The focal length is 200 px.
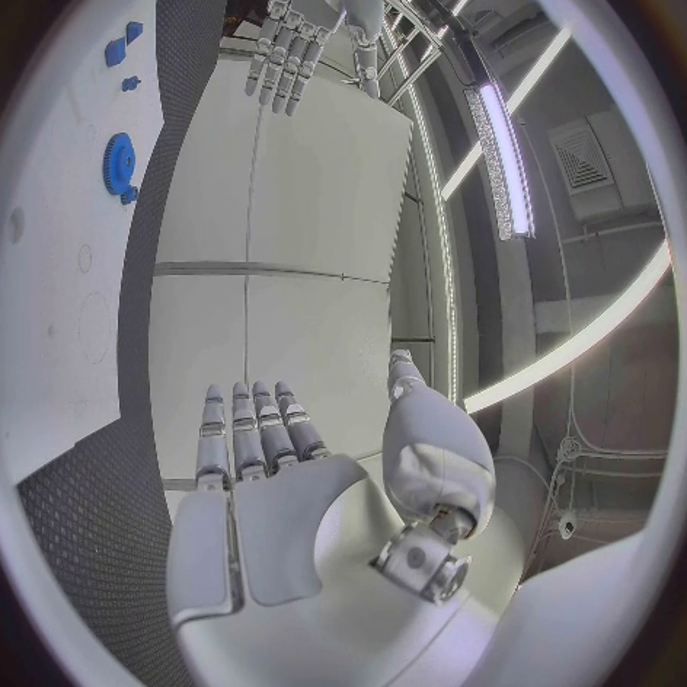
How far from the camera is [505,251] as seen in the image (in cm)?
140.4

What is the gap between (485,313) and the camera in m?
1.711

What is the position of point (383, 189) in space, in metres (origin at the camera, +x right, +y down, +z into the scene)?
(0.236, -0.706, 0.987)

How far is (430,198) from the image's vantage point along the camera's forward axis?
5.924 feet

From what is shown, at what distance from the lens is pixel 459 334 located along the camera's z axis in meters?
1.730

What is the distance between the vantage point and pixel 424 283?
2.043m

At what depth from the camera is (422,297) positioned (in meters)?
2.075

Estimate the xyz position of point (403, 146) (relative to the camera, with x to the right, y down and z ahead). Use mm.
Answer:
(377, -954, 930)

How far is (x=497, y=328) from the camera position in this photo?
1.608 metres

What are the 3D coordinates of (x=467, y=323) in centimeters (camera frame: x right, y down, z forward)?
(125.3, -15.4, 175.1)

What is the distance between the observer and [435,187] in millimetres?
1663

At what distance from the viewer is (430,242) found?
192.5 cm
